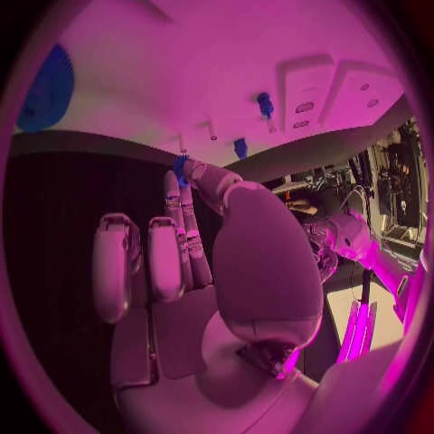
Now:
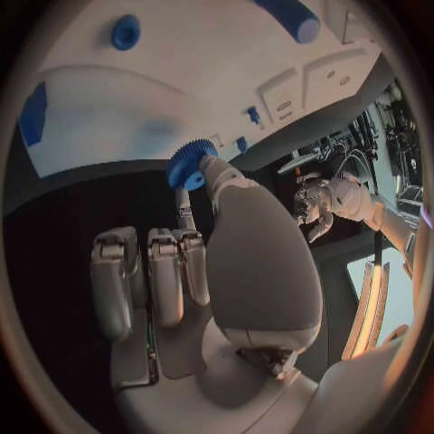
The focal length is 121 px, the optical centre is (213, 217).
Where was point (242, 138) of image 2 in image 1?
[242, 140]
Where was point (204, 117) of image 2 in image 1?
[195, 85]
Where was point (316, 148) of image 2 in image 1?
[308, 177]
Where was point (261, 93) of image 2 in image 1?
[285, 73]
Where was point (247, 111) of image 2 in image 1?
[257, 98]
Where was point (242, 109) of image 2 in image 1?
[252, 92]
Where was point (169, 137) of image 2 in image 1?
[139, 106]
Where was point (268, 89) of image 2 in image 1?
[294, 70]
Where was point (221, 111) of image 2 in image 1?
[221, 82]
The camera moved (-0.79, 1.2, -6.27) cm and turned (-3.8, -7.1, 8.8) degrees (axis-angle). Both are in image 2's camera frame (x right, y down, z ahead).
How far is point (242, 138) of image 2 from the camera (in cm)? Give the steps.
Same point in image 1: (242, 140)
Lens distortion: too large to triangulate
Depth ≈ 22.4 cm
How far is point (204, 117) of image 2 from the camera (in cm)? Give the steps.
Same point in image 1: (195, 85)
Lens distortion: too large to triangulate
Depth ≈ 13.7 cm
